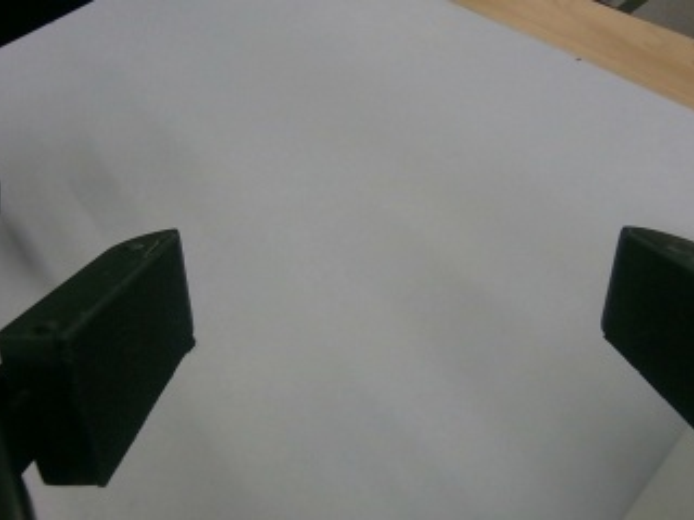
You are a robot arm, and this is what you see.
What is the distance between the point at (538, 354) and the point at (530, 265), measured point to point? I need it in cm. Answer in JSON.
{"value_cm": 5.1}
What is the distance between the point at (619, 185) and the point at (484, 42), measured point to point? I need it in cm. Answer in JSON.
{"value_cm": 16.3}
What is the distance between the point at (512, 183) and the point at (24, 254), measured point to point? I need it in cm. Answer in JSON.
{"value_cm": 31.6}
